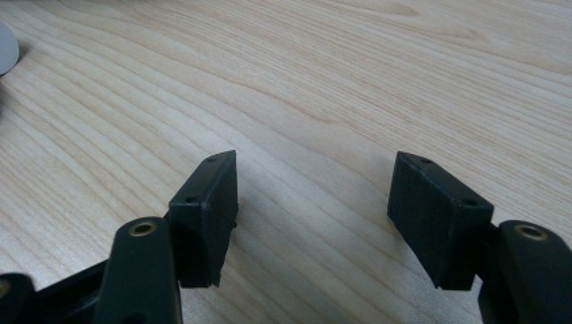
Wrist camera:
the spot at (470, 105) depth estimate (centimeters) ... 13
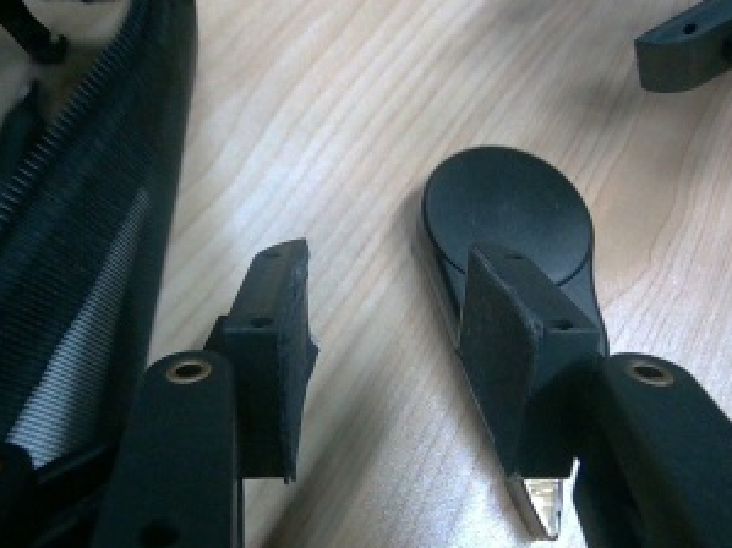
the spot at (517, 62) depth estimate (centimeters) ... 20
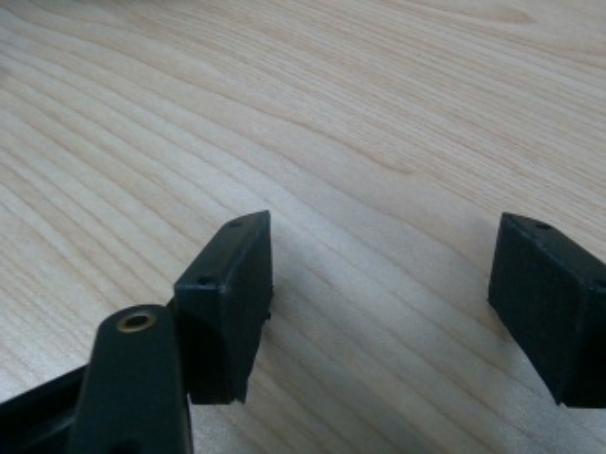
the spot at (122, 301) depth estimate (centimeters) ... 11
